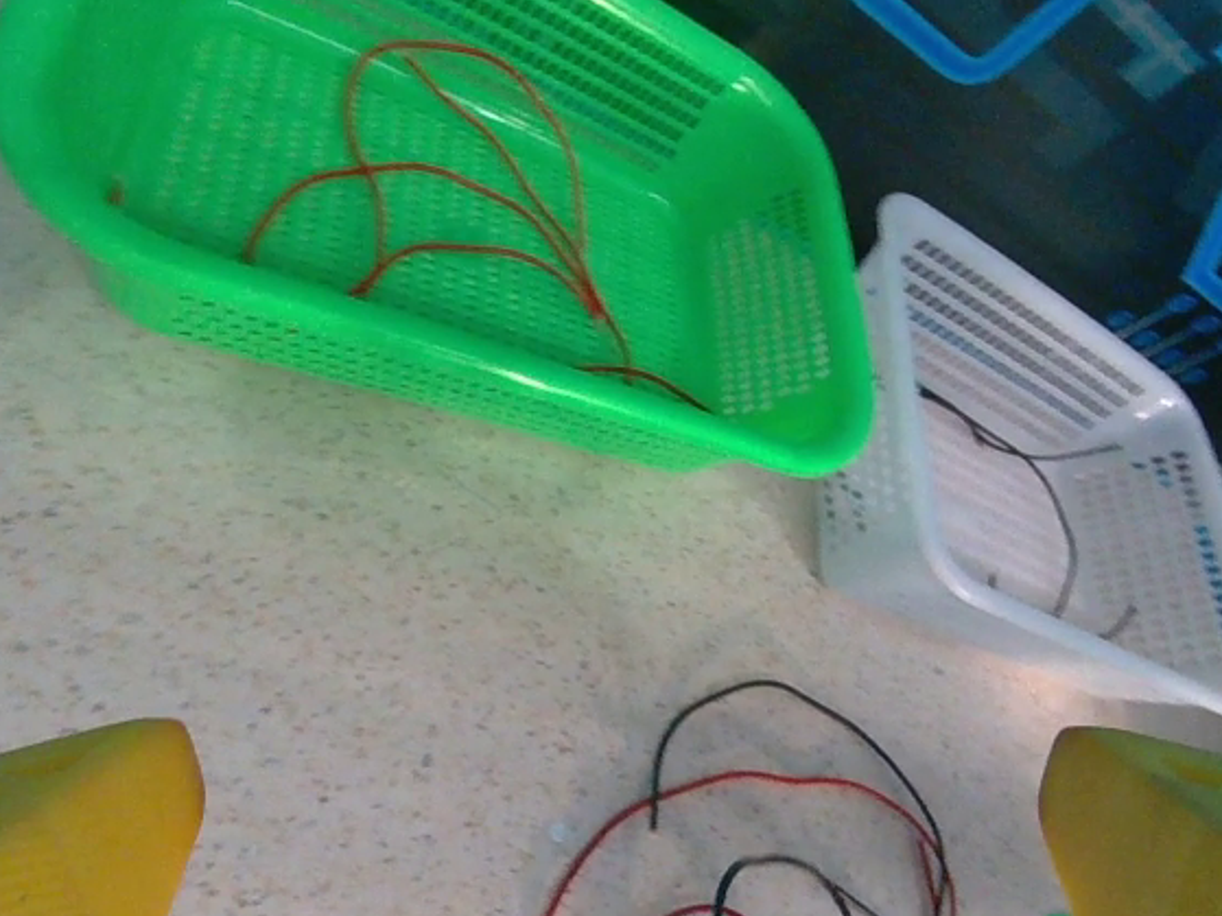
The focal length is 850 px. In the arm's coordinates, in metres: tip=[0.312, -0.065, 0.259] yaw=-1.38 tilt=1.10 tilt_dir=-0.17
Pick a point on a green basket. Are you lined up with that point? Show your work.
Green basket: at (165, 71)
Going straight down, the gripper lands at: (181, 872)
Error right in the picture ≈ -0.085 m
Error up in the picture ≈ 0.316 m
Picture right, in the arm's axes = (cos(yaw), sin(yaw)) = (cos(-1.38), sin(-1.38)) = (0.190, -0.982)
Picture up, in the arm's axes = (-sin(yaw), cos(yaw)) = (0.982, 0.190)
Move = error right × picture right + error up × picture up = -0.085 × (0.190, -0.982) + 0.316 × (0.982, 0.190) = (0.294, 0.144) m
Target = tip + move = (0.312, -0.065) + (0.294, 0.144) = (0.606, 0.079) m
Distance to move = √(0.294² + 0.144²) = 0.327 m
Lined up (within 0.02 m)? 0.327 ≥ 0.02, so no
